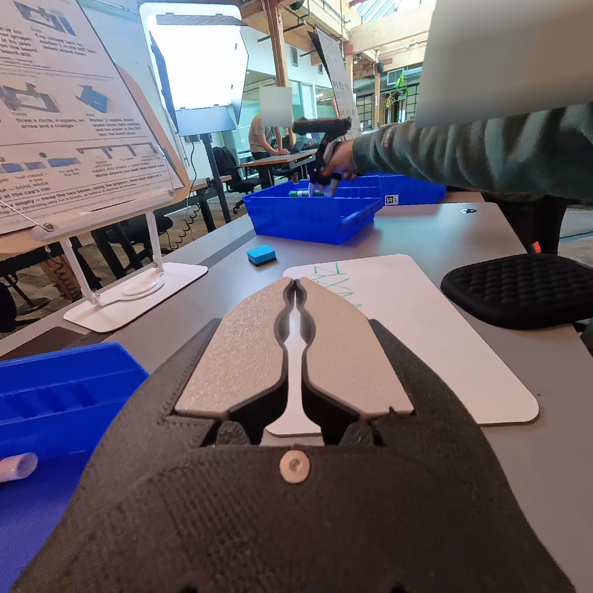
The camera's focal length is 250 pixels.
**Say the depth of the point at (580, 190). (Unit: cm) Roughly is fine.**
34 centimetres

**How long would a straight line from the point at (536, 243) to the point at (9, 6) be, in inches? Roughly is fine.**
54 inches

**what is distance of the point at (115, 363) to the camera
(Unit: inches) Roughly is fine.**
7 inches

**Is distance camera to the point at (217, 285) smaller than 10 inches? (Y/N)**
N

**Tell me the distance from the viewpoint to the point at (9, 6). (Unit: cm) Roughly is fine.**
32 centimetres

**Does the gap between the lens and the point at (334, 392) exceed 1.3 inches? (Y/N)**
Y

